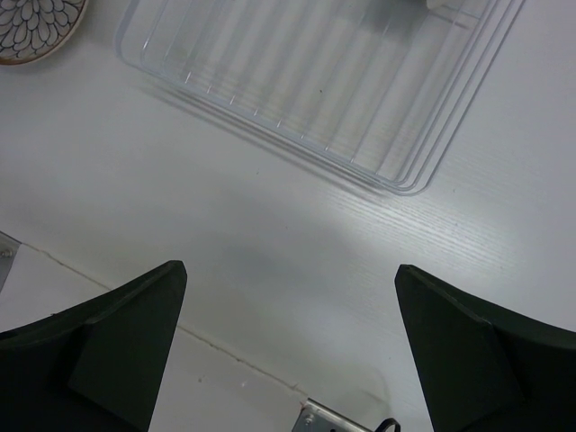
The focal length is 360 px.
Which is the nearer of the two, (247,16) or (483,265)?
(483,265)

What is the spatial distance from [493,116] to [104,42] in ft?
1.531

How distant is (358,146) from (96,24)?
0.358m

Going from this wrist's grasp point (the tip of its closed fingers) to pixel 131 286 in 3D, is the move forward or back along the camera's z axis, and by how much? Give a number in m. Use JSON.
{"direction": "back", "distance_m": 0.036}

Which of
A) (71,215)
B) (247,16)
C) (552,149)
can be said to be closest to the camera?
(552,149)

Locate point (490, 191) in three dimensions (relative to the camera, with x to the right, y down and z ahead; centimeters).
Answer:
(21.2, -3.1, 38.1)

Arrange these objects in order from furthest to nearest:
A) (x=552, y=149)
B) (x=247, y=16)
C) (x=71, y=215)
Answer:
(x=71, y=215)
(x=247, y=16)
(x=552, y=149)

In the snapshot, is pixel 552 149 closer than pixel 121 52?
Yes

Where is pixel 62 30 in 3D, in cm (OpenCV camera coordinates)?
(-28.6, -23.4, 43.1)

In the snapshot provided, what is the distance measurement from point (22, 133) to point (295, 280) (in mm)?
397

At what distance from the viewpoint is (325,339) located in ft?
1.328

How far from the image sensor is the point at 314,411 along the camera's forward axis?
15.92 inches

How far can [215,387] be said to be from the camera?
1.368 ft

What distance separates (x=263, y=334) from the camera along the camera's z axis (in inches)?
16.26

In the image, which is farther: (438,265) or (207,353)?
(207,353)

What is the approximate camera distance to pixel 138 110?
0.429 metres

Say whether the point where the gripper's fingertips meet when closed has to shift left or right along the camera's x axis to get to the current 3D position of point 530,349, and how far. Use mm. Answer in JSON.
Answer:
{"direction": "right", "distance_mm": 47}

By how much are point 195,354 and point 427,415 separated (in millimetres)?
275

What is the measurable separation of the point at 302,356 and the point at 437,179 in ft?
0.825

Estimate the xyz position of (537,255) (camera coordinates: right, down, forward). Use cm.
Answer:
(26.1, 3.7, 37.6)

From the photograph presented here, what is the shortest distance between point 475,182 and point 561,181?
0.087 meters

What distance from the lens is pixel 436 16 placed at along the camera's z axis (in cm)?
38.6

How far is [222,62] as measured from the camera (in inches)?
16.36

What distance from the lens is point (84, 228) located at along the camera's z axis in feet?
1.441

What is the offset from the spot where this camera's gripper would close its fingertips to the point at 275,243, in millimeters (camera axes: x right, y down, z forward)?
(-19, 5, 261)

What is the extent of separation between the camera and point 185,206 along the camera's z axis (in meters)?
0.423

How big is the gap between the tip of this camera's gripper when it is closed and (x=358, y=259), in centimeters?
26.2
